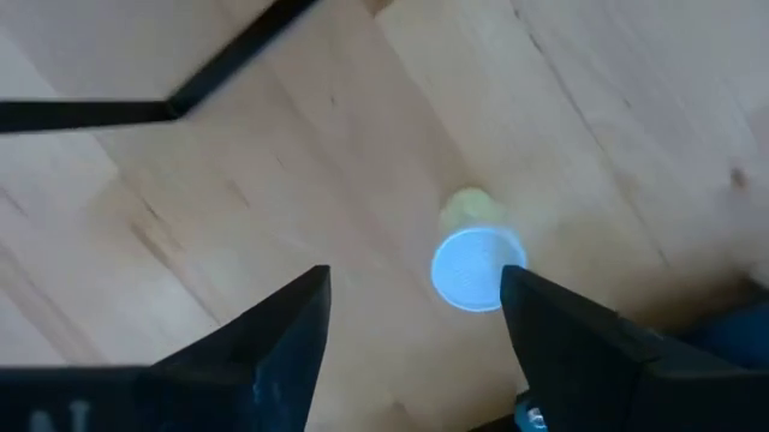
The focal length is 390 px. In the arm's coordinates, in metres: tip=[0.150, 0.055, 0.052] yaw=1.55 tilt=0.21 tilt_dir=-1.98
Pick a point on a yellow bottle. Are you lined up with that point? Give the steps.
Yellow bottle: pixel (477, 259)
Going straight down, the gripper lands at: (436, 221)
Gap right in the image: about 0.015 m
Gap up in the image: about 0.005 m (measured parallel to the ground, though from here the point appears below the landing spot)
Image right, in the arm's axes = (cos(yaw), sin(yaw)) = (cos(1.55), sin(1.55)) = (0.021, 1.000)
Image up, in the arm's axes = (-sin(yaw), cos(yaw)) = (-1.000, 0.021)
Move = gap right * image right + gap up * image up = 0.015 * (0.021, 1.000) + 0.005 * (-1.000, 0.021) = (-0.005, 0.015) m
Goal = tip + move = (0.150, 0.055) + (-0.005, 0.015) = (0.145, 0.070) m
Distance to move = sqrt((-0.005)^2 + 0.015^2) = 0.016 m
Lined up (within 0.02 m)? 0.016 < 0.02, so yes
